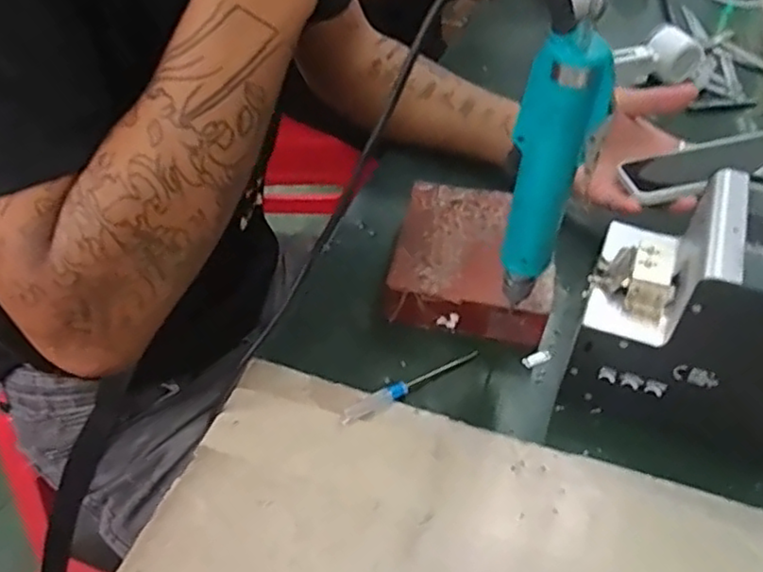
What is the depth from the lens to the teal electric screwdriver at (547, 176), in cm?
41.5
